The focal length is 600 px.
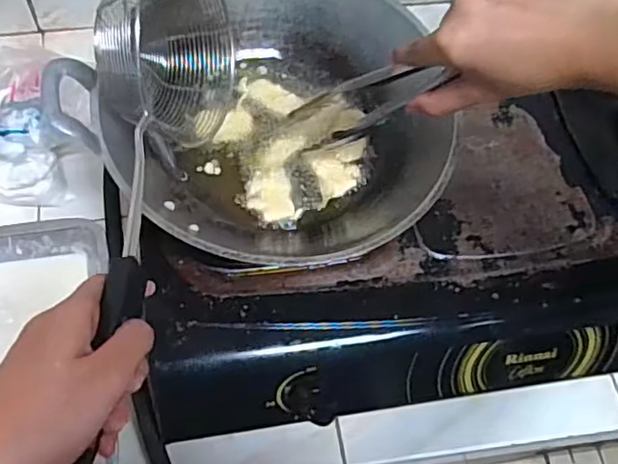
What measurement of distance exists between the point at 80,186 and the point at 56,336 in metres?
0.461

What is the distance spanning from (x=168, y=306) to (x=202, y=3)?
10.86 inches

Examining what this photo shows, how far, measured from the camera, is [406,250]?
0.571m

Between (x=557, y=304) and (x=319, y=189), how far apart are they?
24.0 cm

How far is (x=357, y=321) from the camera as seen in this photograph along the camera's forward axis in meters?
0.532

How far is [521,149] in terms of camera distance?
24.75 inches

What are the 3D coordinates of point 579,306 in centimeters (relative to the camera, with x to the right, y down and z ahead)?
(24.5, 6.7, 57.4)

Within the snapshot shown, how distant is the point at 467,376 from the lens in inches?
22.72

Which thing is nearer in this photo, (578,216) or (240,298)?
(240,298)

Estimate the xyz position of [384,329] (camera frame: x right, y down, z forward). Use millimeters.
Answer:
(64, 85, 536)

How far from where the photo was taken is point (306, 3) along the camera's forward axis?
0.571 meters

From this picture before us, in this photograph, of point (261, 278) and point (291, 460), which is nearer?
point (261, 278)

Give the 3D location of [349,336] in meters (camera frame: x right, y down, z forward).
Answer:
(0.034, 0.090, 0.529)

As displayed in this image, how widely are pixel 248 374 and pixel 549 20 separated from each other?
1.175ft

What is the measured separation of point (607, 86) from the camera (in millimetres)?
323

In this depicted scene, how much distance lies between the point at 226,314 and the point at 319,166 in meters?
0.156

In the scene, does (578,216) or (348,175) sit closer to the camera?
(348,175)

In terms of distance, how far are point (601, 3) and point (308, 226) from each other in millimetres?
285

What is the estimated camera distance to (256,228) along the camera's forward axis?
50.9cm

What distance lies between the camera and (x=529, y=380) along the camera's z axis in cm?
60.1

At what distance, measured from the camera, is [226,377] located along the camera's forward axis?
52.0 centimetres
